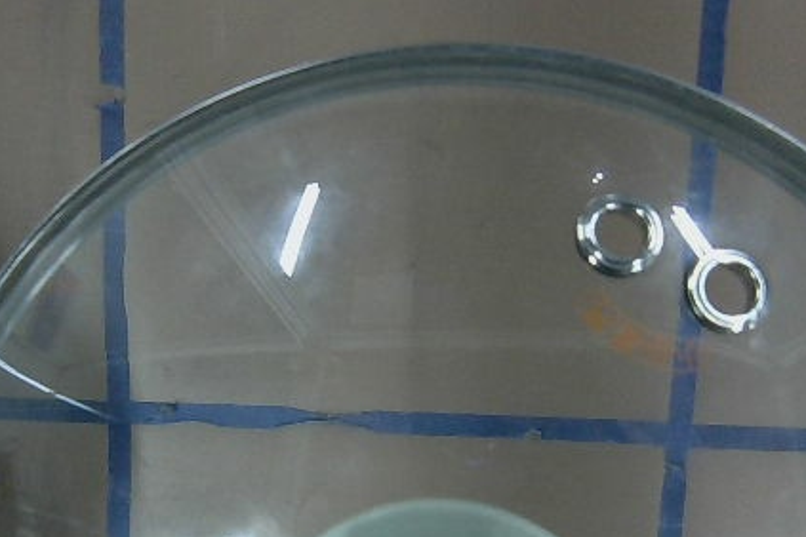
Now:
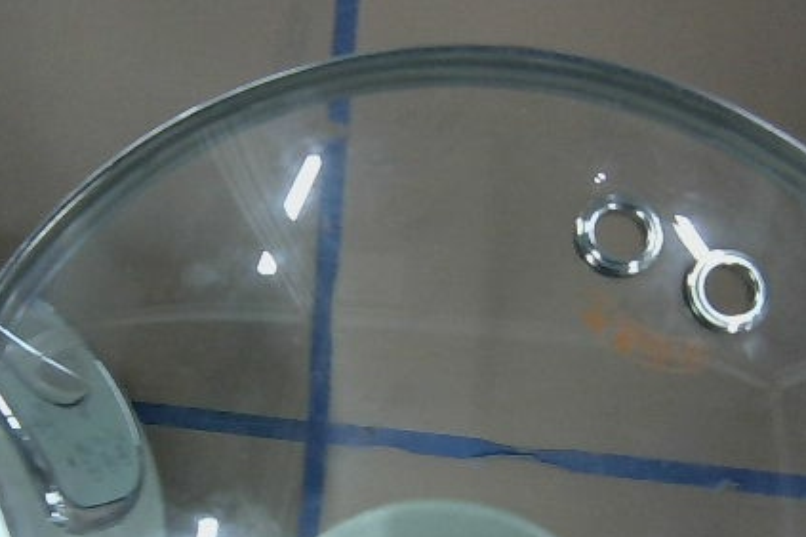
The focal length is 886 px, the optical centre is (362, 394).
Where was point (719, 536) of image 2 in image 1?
[529, 486]
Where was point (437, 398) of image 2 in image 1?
[239, 369]
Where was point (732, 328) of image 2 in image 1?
moved
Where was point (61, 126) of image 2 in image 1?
out of view
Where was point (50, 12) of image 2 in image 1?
out of view
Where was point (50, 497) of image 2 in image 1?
out of view
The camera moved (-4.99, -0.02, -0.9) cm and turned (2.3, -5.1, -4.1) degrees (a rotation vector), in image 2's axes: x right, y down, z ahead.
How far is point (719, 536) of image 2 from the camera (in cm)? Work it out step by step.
Same point in image 1: (529, 486)
Lens distortion: small
Without the rotation = (529, 486) rotated by (-2.3, 5.1, 4.1) degrees = (605, 539)
Disparity in x = 605 - 719 = -114 px
Pixels from centre = 605 - 362 = 243 px
Depth = (focal length · move right - pixels from centre · move ahead) / disparity = (886 · (-4.99) - 243 · (-0.9)) / (-114) = (-4421.14 - (-218.7)) / (-114) = -4202.44 / (-114) = 36.9 cm
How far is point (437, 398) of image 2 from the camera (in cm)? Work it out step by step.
Same point in image 1: (239, 369)
Lens distortion: small
Without the rotation = (239, 369) rotated by (-2.3, 5.1, 4.1) degrees = (319, 399)
Disparity in x = 319 - 437 = -118 px
Pixels from centre = 319 - 362 = -43 px
Depth = (focal length · move right - pixels from centre · move ahead) / disparity = (886 · (-4.99) - (-43) · (-0.9)) / (-118) = (-4421.14 - 38.7) / (-118) = -4459.84 / (-118) = 37.8 cm
